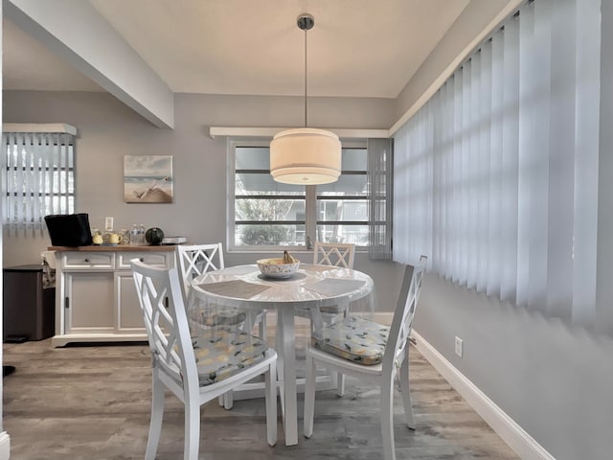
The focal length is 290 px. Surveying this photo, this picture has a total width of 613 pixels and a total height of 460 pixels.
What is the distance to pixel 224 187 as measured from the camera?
3223mm

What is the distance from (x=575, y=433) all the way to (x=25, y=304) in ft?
13.3

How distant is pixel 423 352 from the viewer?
8.10 feet

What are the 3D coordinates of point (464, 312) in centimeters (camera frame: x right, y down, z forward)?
(103, 54, 189)

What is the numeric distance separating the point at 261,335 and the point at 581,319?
1714mm

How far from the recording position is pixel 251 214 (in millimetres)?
3342

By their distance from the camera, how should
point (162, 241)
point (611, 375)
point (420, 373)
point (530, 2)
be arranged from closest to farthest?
point (611, 375) < point (530, 2) < point (420, 373) < point (162, 241)

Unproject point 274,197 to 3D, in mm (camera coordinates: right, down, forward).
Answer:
(-373, -373, 3346)

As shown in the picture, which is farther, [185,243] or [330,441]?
[185,243]

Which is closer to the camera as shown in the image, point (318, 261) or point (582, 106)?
point (582, 106)

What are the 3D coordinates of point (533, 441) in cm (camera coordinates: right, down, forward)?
(104, 97, 133)

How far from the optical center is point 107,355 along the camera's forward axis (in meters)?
2.49

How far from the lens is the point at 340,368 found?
1.38m

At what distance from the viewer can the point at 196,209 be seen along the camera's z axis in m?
3.21

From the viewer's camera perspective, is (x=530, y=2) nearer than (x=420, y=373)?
Yes

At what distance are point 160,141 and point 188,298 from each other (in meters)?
2.23

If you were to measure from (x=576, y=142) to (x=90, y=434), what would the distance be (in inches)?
104

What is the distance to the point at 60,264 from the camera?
104 inches

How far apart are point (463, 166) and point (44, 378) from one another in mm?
3268

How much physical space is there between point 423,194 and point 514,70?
1.12m

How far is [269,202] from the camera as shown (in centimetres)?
335

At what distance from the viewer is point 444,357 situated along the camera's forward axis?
7.02 feet

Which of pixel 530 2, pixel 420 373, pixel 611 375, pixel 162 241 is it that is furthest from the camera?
pixel 162 241
